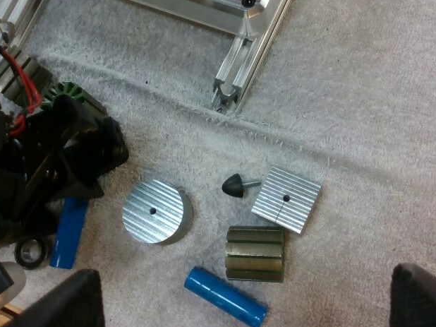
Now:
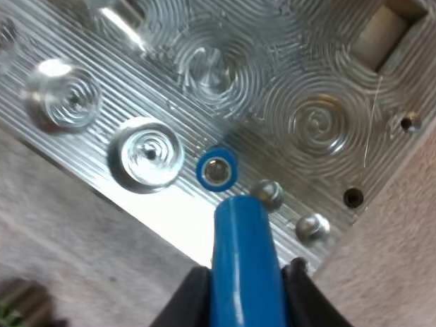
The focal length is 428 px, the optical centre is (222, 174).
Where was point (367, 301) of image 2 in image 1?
[346, 40]
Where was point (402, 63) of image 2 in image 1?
out of view
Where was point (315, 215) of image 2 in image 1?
out of view
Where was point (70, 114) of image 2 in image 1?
out of view
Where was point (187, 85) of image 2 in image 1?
out of view
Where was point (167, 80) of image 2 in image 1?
out of view
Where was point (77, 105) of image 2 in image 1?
out of view
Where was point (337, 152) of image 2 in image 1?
out of view
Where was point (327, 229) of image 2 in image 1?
out of view
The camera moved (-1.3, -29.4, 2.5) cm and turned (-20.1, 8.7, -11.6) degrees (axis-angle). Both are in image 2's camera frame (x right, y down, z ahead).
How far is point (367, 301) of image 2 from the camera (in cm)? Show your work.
Match in image 1: (346, 40)
Lens distortion: small
Corrected for the turn = (346, 40) rotated by (20.1, -8.7, 11.6) degrees = (338, -115)
Shift in y = -115 − 301 = -416 px
Pixels from centre = -115 − 174 = -289 px
Depth = (focal length × move down − pixels from centre × move ahead) / shift = (428 × (-29.4) − (-289) × 2.5) / (-416) = (-12583.2 − (-722.5)) / (-416) = -11860.7 / (-416) = 28.5 cm
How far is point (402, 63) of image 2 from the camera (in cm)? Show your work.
Match in image 1: out of view, so can't triangulate
Estimated depth ≈ 21.5 cm
